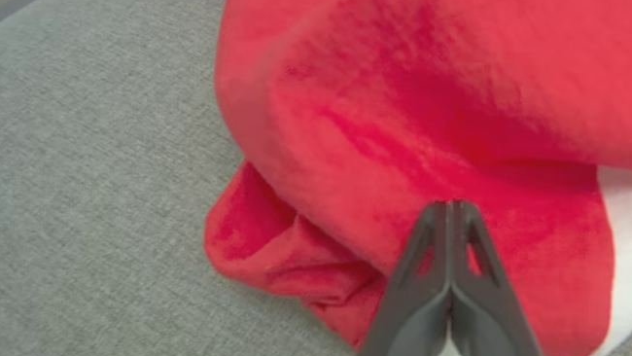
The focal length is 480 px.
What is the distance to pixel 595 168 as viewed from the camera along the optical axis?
108mm

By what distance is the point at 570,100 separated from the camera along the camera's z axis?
3.65 inches

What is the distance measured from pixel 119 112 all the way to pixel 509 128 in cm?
12.9

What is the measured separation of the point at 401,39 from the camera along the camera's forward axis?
0.10 meters

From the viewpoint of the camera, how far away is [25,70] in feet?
0.61

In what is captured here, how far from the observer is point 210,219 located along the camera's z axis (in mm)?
125

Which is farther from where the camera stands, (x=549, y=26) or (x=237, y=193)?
(x=237, y=193)

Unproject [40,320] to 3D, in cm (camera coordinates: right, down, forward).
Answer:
(-7.0, 3.7, 14.0)

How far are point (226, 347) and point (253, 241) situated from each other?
0.03 m

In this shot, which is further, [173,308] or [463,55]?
[173,308]

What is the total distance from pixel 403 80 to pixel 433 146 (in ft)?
0.06

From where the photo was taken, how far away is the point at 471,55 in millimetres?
93

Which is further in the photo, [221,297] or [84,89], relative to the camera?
[84,89]

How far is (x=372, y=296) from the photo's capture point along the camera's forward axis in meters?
0.11

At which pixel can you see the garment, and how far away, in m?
[512, 30], 0.094 m

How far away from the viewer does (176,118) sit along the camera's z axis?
6.73 inches

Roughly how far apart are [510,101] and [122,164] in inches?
4.73

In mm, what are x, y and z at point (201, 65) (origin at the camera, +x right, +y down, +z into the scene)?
(-39, -40, 183)
